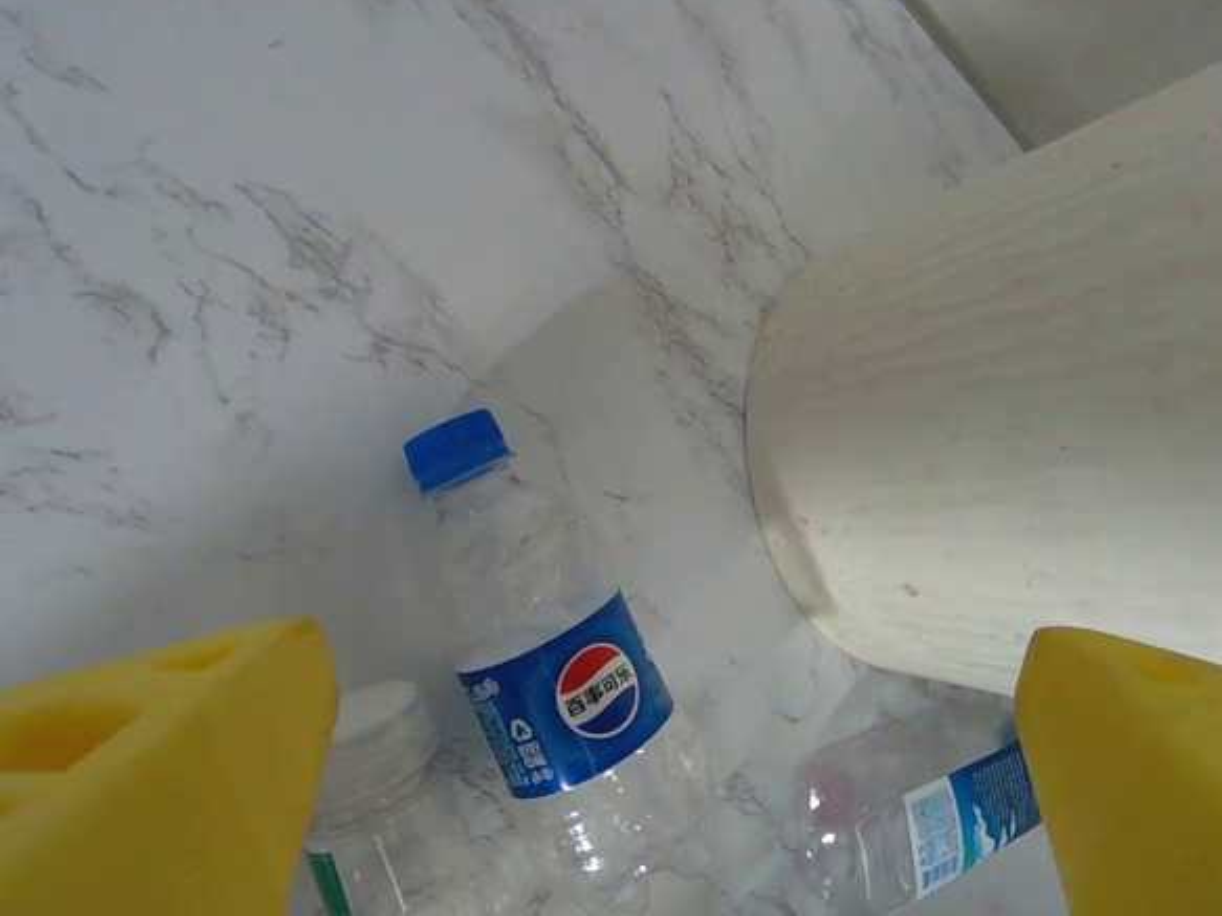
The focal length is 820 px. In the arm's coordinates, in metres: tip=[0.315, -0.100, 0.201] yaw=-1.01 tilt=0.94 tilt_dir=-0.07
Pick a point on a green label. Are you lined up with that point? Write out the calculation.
Green label: pixel (319, 862)
Where the gripper would land if lowered vertically: (274, 603)
Offset right in the picture ≈ 0.009 m
Offset up in the picture ≈ -0.063 m
Picture right, in the arm's axes = (cos(yaw), sin(yaw)) = (cos(-1.01), sin(-1.01)) = (0.532, -0.847)
Picture up, in the arm's axes = (-sin(yaw), cos(yaw)) = (0.847, 0.532)
Move = offset right × picture right + offset up × picture up = 0.009 × (0.532, -0.847) + (-0.063) × (0.847, 0.532) = (-0.049, -0.041) m
New position = tip + move = (0.315, -0.100) + (-0.049, -0.041) = (0.266, -0.141) m
Length of the move = √((-0.049)² + (-0.041)²) = 0.064 m
Lined up (within 0.02 m)? 0.064 ≥ 0.02, so no
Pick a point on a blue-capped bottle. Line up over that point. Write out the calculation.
Blue-capped bottle: pixel (560, 680)
Where the gripper would land if lowered vertically: (274, 603)
Offset right in the picture ≈ 0.066 m
Offset up in the picture ≈ -0.020 m
Picture right, in the arm's axes = (cos(yaw), sin(yaw)) = (cos(-1.01), sin(-1.01)) = (0.532, -0.847)
Picture up, in the arm's axes = (-sin(yaw), cos(yaw)) = (0.847, 0.532)
Move = offset right × picture right + offset up × picture up = 0.066 × (0.532, -0.847) + (-0.020) × (0.847, 0.532) = (0.018, -0.067) m
New position = tip + move = (0.315, -0.100) + (0.018, -0.067) = (0.333, -0.167) m
Length of the move = √(0.018² + (-0.067)²) = 0.069 m
Lined up before moving (within 0.02 m)? 0.069 ≥ 0.02, so no
